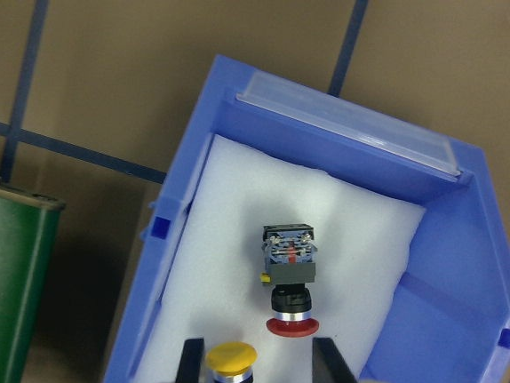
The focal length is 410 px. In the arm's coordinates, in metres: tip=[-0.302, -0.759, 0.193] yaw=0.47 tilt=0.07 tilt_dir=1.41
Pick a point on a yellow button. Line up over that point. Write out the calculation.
Yellow button: at (230, 359)
Spot straight below the gripper: (234, 276)
Gap right in the picture ≈ -0.006 m
Gap up in the picture ≈ -0.056 m
Picture right, in the arm's axes = (cos(yaw), sin(yaw)) = (cos(0.47), sin(0.47)) = (0.892, 0.453)
Picture up, in the arm's axes = (-sin(yaw), cos(yaw)) = (-0.453, 0.892)
Move = gap right * picture right + gap up * picture up = -0.006 * (0.892, 0.453) + (-0.056) * (-0.453, 0.892) = (0.020, -0.053) m
Goal = tip + move = (-0.302, -0.759) + (0.020, -0.053) = (-0.282, -0.812) m
Distance to move = sqrt(0.020^2 + (-0.053)^2) = 0.057 m
Lined up before moving (within 0.02 m)? 0.057 >= 0.02, so no
